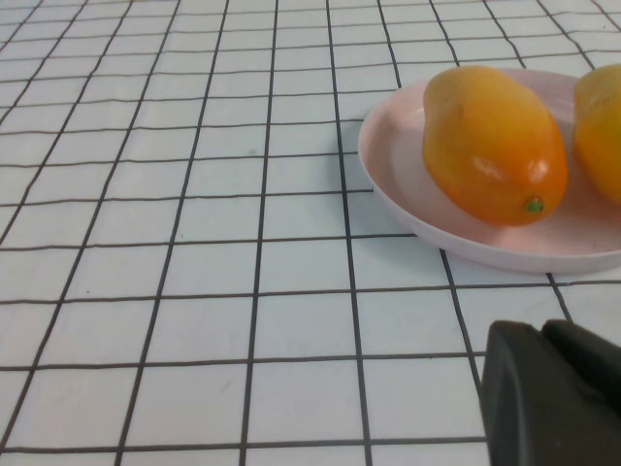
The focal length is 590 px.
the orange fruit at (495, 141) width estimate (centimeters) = 7.0
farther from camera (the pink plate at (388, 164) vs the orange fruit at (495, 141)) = pink plate
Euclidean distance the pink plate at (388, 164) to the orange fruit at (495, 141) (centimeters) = 8.8
